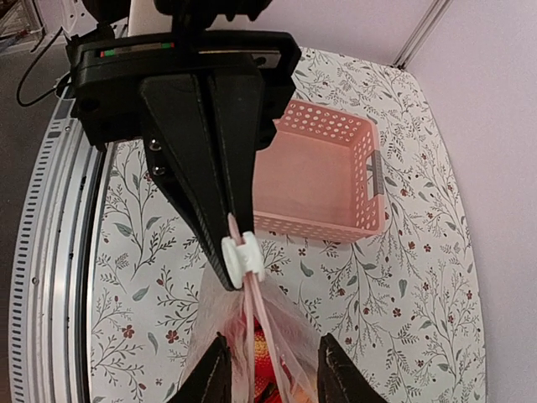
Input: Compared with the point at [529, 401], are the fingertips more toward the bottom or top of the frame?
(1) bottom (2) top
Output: (2)
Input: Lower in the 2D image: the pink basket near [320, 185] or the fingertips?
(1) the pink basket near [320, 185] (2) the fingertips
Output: (2)
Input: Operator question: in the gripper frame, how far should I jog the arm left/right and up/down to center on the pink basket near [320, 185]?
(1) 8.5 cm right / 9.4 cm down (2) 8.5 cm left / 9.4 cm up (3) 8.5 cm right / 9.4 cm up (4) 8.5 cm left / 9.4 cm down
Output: (1)
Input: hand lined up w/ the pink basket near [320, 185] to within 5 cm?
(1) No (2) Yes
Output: (1)
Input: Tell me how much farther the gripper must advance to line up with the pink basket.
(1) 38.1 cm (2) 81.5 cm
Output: (1)
